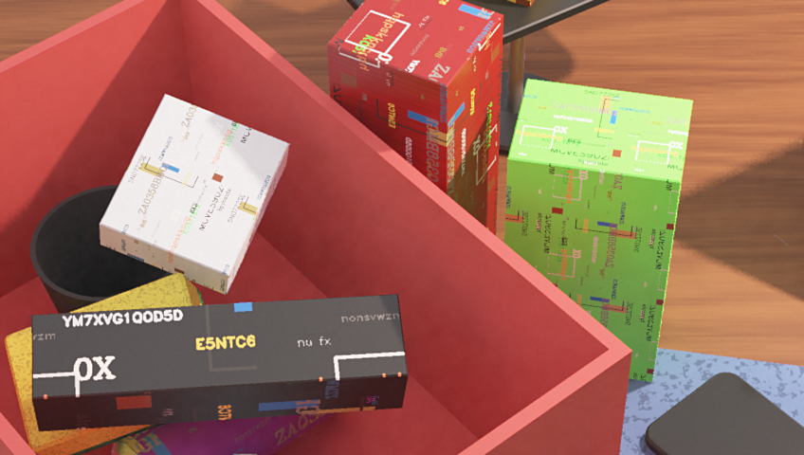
Prompt: how about the box at pixel (194, 194), is it farther than 200 centimetres from the camera
(A) Yes (B) No
Response: B

Prompt: Need the farther of the surface at (255, 387) and the surface at (4, 232) from the camera.
(A) the surface at (255, 387) (B) the surface at (4, 232)
Response: B

Prompt: What's the distance to the surface at (315, 185) from the camera position?
(A) 294.1 centimetres (B) 104.1 centimetres (C) 175.0 centimetres (D) 494.2 centimetres
Response: B

Prompt: depth from camera for the surface at (204, 348)
(A) 59.5 centimetres (B) 91.2 centimetres
Response: B

Prompt: Depth of the surface at (333, 209) from the viewer?
(A) 103.8 centimetres (B) 65.4 centimetres (C) 41.2 centimetres (D) 25.9 centimetres
Response: A

